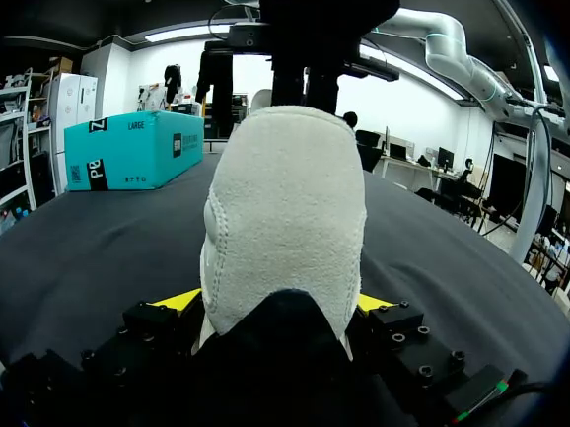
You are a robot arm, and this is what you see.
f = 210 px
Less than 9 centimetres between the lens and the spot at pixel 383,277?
No

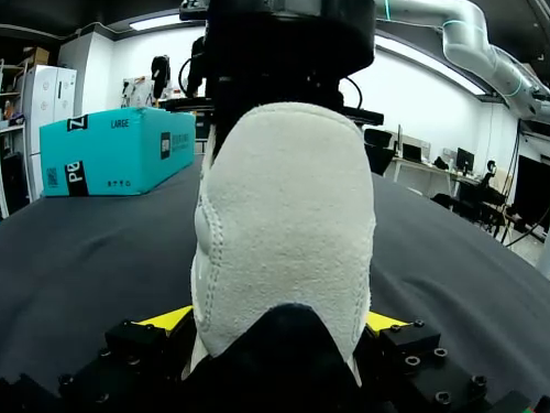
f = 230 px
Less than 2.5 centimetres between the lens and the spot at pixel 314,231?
No

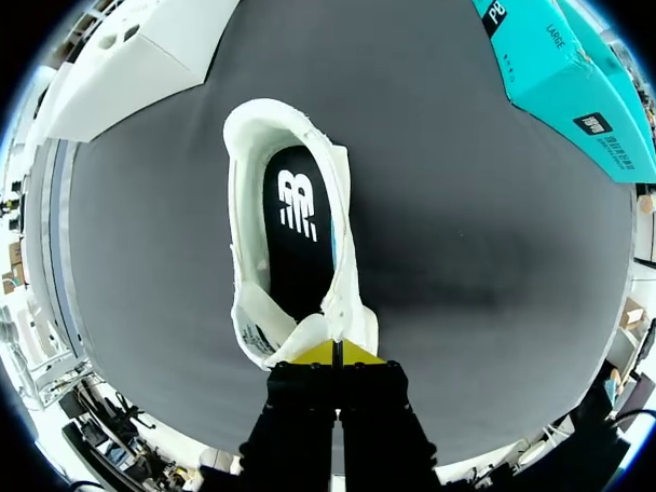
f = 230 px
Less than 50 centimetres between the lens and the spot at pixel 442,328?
Yes

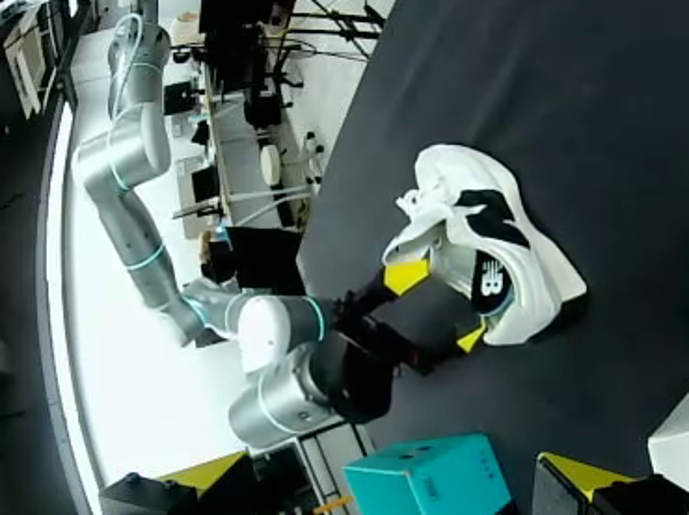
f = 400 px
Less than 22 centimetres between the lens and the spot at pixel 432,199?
No

